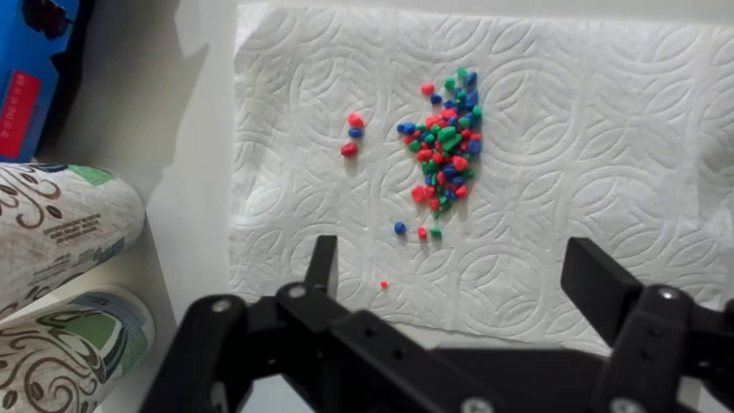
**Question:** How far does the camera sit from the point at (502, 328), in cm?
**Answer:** 25.4

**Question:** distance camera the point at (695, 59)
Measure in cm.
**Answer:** 21.4

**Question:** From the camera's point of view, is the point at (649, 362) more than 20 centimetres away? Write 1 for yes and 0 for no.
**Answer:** 0

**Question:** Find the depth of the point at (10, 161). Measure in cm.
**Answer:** 24.2

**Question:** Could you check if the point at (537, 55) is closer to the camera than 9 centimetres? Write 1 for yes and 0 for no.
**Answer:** 0

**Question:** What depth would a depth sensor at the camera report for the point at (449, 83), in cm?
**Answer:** 23.3

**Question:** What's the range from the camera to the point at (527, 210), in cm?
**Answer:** 24.0

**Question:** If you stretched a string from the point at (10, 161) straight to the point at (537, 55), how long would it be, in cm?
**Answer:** 30.2

